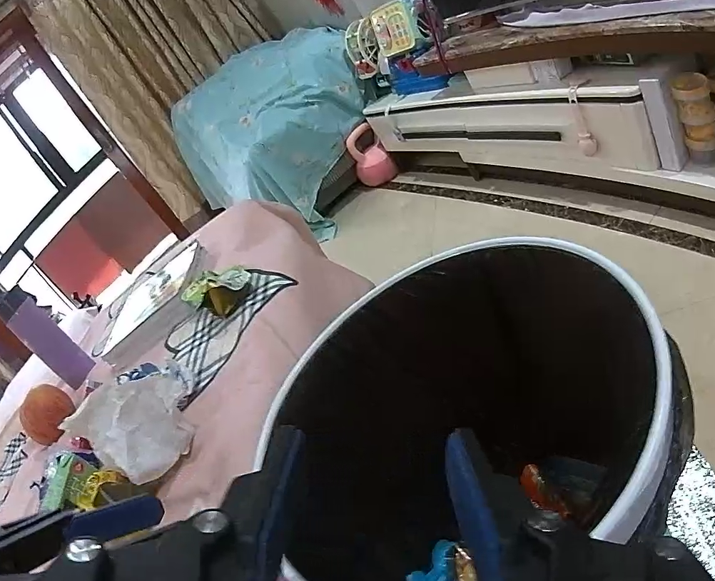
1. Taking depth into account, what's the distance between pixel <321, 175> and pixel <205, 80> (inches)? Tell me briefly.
Straight-line distance, pixel <321, 175> to pixel <205, 80>: 47.2 in.
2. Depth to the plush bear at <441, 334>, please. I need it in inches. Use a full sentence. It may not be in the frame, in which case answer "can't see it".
can't see it
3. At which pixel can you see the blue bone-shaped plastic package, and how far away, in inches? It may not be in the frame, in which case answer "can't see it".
can't see it
